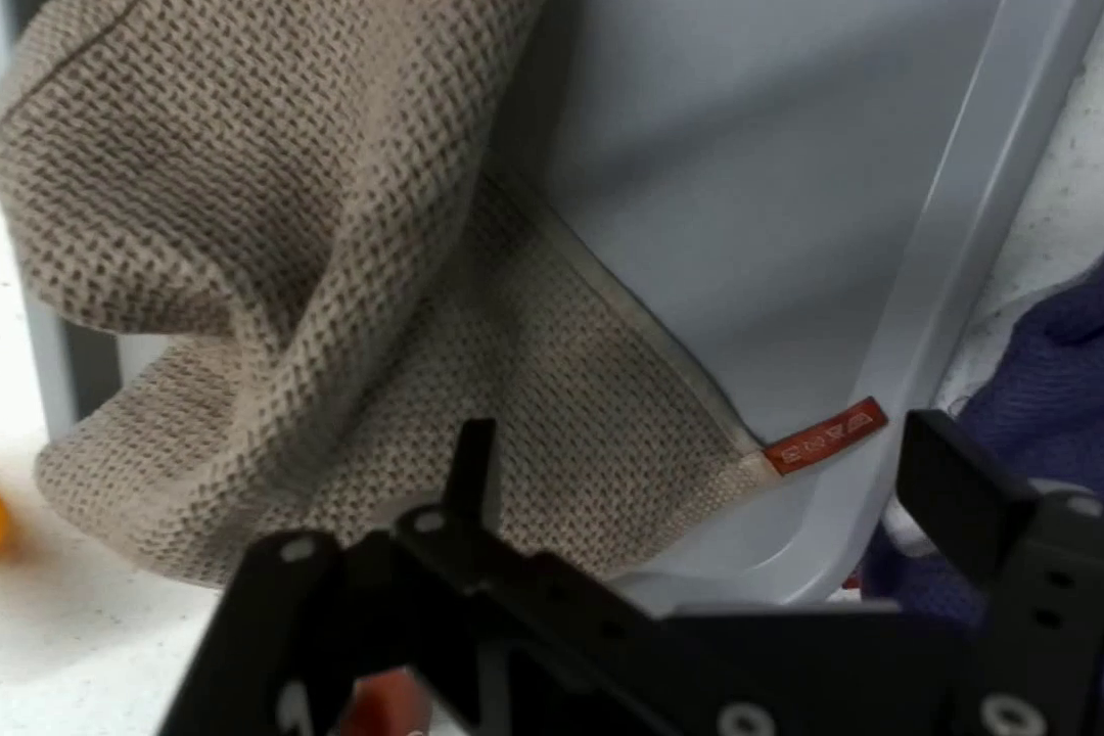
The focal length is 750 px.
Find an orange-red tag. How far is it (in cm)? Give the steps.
Pixel: (805, 448)
Endpoints: (773, 464), (881, 410)
Size in the image = √((881 - 773)² + (464 - 410)²) = 121 px
Actual size ≈ 4.4 cm
Distance from the camera = focal length × actual size / size in the image = 750 × 4.4 / 121 = 27.3 cm
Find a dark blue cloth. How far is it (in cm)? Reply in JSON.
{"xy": [1087, 412], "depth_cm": 25.3}
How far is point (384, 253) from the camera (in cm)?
17.9
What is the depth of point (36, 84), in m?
0.201
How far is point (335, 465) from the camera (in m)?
0.229
